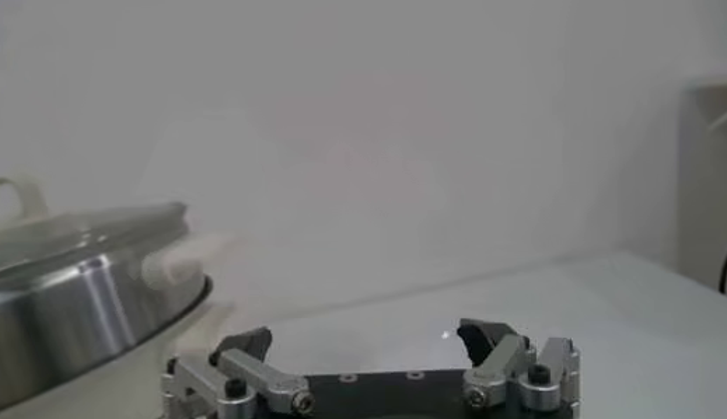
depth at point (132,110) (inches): 25.1
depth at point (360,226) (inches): 26.4
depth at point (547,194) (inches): 25.9
